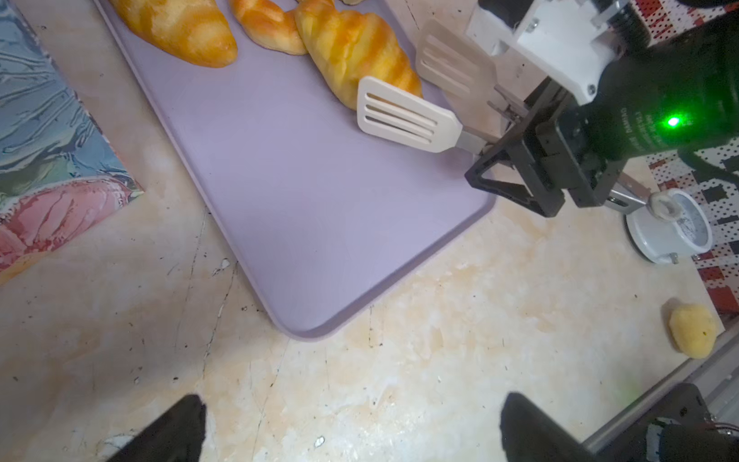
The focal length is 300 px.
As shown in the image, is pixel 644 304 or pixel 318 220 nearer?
pixel 318 220

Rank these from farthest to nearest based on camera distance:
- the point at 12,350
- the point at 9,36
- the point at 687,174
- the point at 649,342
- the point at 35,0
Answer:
the point at 687,174
the point at 649,342
the point at 35,0
the point at 12,350
the point at 9,36

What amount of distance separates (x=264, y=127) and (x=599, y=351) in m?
0.412

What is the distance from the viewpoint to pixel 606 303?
1.227ft

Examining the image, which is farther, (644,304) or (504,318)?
(644,304)

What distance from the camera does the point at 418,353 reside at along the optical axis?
26.7 cm

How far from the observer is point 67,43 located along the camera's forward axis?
0.737ft

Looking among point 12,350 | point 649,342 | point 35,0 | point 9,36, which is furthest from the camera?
point 649,342

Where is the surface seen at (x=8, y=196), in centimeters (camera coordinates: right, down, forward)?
(-17.6, -1.6, 13.9)

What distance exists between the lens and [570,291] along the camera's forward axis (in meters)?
0.357

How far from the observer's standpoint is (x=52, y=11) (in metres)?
0.226

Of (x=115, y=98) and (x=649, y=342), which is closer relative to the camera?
(x=115, y=98)

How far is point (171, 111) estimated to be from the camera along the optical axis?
23.8cm

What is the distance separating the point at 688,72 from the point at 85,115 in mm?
289

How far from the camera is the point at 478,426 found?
27.1cm

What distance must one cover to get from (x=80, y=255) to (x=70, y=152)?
0.273 feet

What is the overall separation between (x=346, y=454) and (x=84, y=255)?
0.744ft

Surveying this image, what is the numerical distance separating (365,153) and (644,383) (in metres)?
0.398

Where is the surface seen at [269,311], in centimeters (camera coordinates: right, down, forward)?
(-7.5, 5.6, 22.2)

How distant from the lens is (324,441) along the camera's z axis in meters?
0.220

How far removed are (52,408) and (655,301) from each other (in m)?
0.603

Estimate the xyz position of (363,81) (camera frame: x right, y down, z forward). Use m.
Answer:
(-0.006, -0.112, 0.248)

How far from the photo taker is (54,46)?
22.1 cm
